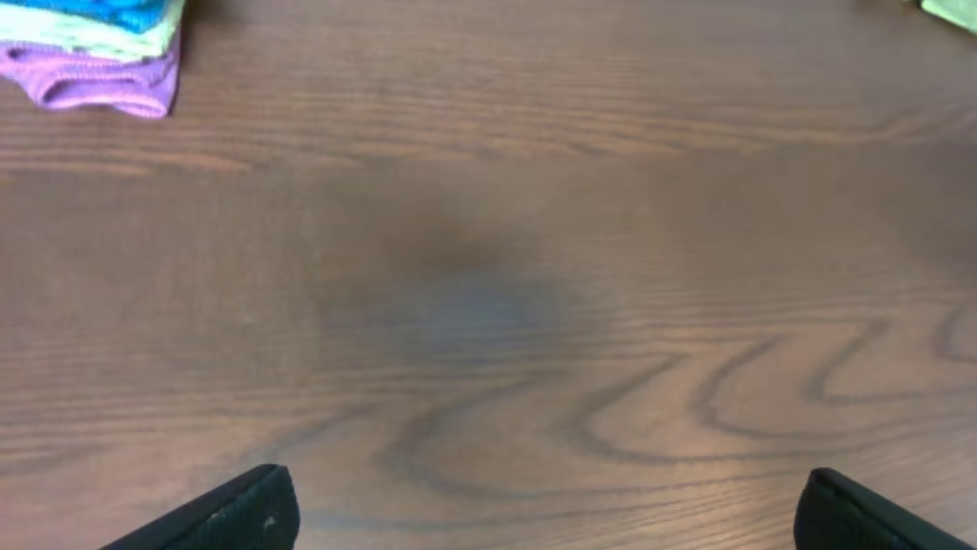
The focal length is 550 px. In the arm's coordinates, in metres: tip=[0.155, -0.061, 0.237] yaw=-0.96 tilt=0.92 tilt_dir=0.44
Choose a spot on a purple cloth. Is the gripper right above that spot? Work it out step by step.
Purple cloth: pixel (64, 79)
Spot straight below the gripper: (444, 539)
Gap right in the picture ≈ -0.267 m
Gap up in the picture ≈ 0.265 m
Picture right, in the arm's axes = (cos(yaw), sin(yaw)) = (cos(-0.96), sin(-0.96)) = (0.574, -0.819)
Picture up, in the arm's axes = (-sin(yaw), cos(yaw)) = (0.819, 0.574)
Move = gap right * picture right + gap up * picture up = -0.267 * (0.574, -0.819) + 0.265 * (0.819, 0.574) = (0.064, 0.371) m
New position = tip + move = (0.155, -0.061) + (0.064, 0.371) = (0.219, 0.310) m
Length of the move = sqrt(0.064^2 + 0.371^2) = 0.376 m
Lined up (within 0.02 m)? 0.376 >= 0.02, so no
